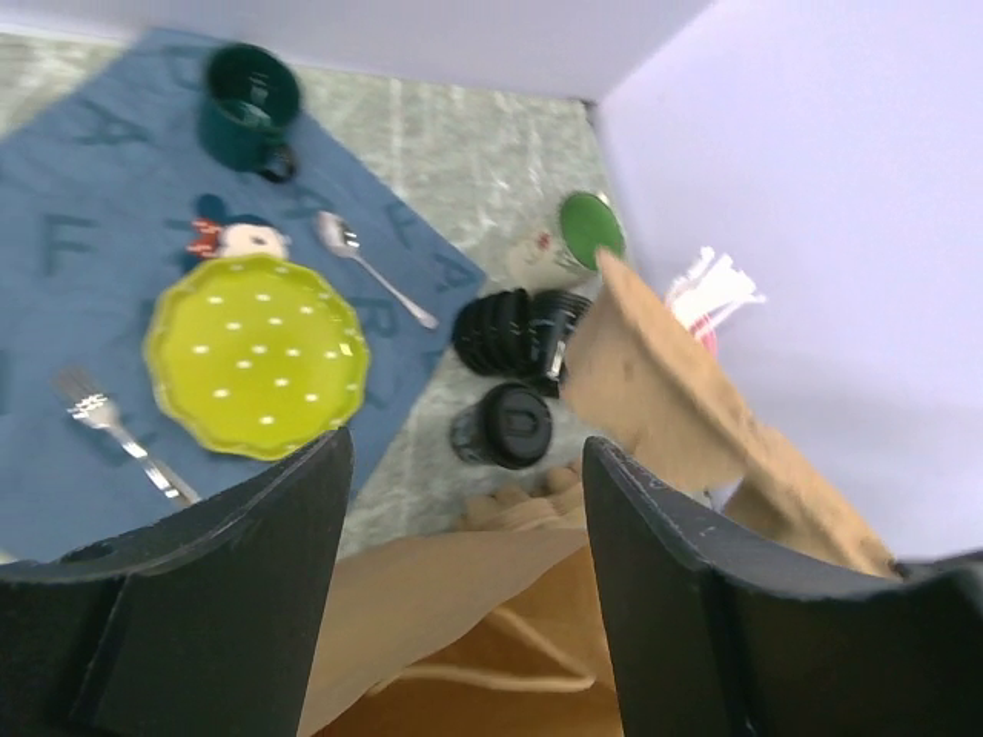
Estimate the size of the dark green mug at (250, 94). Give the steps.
Actual size ~ 11.3 cm
Opposite edges: (246, 171), (253, 46)
Size in pixels = sqrt((253 - 246)**2 + (171 - 46)**2) = 125 px
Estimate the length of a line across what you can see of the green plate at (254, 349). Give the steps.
Actual size ~ 19.0 cm
Opposite edges: (185, 426), (326, 285)
Size in pixels = sqrt((326 - 185)**2 + (426 - 285)**2) = 199 px
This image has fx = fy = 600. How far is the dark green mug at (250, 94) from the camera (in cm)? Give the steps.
Depth = focal length * actual size / size in pixels = 600 * 11.3 / 125 = 54.2 cm
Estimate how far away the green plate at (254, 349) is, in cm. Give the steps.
Depth = focal length * actual size / size in pixels = 600 * 19.0 / 199 = 57.3 cm
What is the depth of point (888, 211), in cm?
65.9
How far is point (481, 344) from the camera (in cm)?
65.7
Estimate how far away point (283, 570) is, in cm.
10.2
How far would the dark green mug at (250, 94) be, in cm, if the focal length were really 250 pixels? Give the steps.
Depth = focal length * actual size / size in pixels = 250 * 11.3 / 125 = 22.6 cm
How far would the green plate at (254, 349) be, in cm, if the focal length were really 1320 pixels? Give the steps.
Depth = focal length * actual size / size in pixels = 1320 * 19.0 / 199 = 126.0 cm
